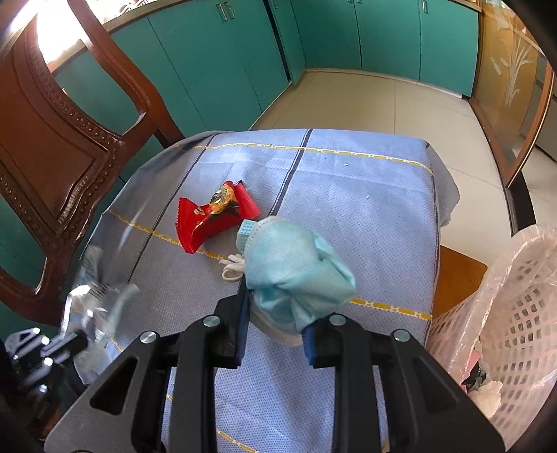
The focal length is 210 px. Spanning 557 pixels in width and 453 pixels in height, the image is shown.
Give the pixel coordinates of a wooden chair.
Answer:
(59, 150)

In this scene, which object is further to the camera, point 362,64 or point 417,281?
point 362,64

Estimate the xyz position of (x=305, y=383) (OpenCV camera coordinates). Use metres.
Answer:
(0.021, 0.113, 0.123)

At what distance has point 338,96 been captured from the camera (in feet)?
3.453

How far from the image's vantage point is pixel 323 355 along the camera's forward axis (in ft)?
0.216

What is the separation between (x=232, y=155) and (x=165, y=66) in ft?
1.742

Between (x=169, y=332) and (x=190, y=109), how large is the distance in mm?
716

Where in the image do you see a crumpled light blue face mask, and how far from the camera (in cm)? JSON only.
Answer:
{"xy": [296, 268], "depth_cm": 8.2}

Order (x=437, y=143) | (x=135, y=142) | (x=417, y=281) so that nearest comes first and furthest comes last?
1. (x=417, y=281)
2. (x=135, y=142)
3. (x=437, y=143)

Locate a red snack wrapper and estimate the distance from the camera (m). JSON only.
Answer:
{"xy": [216, 214], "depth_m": 0.200}

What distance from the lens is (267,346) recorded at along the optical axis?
0.145 meters

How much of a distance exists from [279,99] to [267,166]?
3.796 ft

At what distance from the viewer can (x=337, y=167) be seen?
0.217 meters

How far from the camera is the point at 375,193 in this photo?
187 millimetres

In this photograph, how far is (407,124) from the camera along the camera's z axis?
0.827 m

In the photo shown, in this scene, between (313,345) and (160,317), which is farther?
(160,317)

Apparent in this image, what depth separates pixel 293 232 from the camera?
0.306 ft

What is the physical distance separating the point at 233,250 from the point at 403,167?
195 millimetres

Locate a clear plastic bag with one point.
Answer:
(515,307)

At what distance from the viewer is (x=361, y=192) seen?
0.630ft

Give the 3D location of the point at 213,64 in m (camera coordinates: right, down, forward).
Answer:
(-0.241, -0.623, 0.625)
